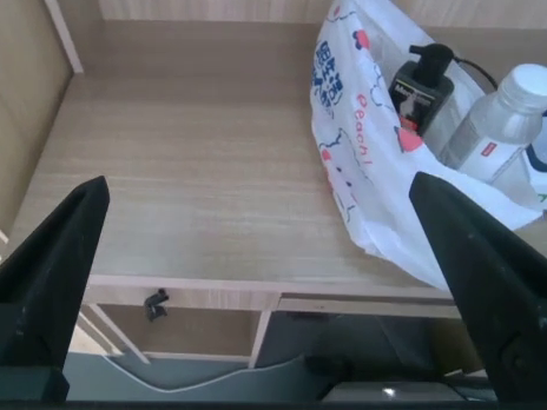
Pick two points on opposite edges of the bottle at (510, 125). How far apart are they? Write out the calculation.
Physical span ≈ 5.3 cm
Edge pixels: (477, 102), (532, 140)
Apparent span = √((532 − 477)² + (140 − 102)²) = 67 px
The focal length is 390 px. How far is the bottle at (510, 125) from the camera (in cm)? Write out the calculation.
Distance from the camera = focal length × physical span ÷ apparent span = 390 × 5.3 ÷ 67 = 30.9 cm
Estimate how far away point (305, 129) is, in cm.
52.4
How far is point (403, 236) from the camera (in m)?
0.377
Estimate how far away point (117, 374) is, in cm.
99.7
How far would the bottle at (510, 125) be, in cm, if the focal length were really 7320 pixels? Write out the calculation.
Distance from the camera = focal length × physical span ÷ apparent span = 7320 × 5.3 ÷ 67 = 579.0 cm
